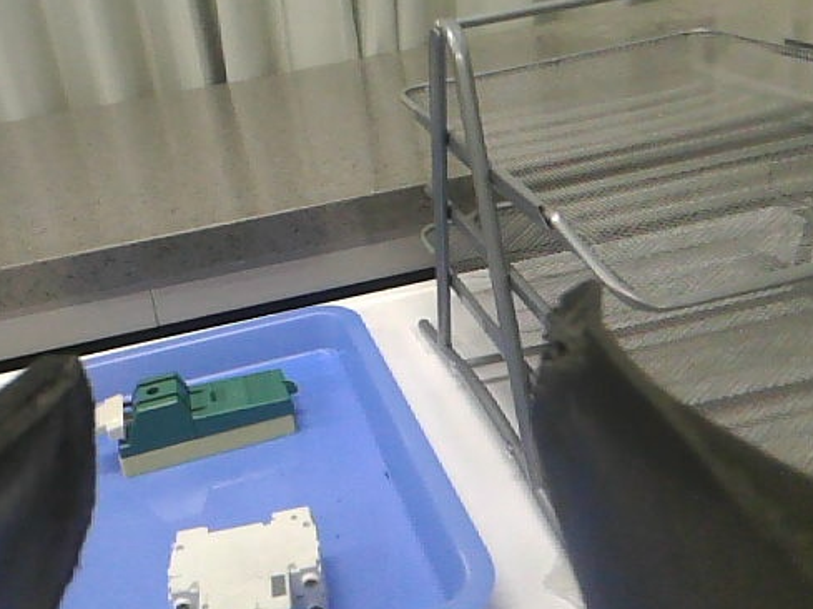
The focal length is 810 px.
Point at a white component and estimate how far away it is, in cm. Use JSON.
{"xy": [248, 576], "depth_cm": 39.8}
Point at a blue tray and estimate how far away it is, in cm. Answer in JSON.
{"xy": [421, 498], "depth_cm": 45.7}
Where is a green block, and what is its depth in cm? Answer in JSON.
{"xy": [203, 416], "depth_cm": 53.9}
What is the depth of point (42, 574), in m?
0.094
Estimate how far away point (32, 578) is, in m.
0.092
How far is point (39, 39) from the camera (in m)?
1.162
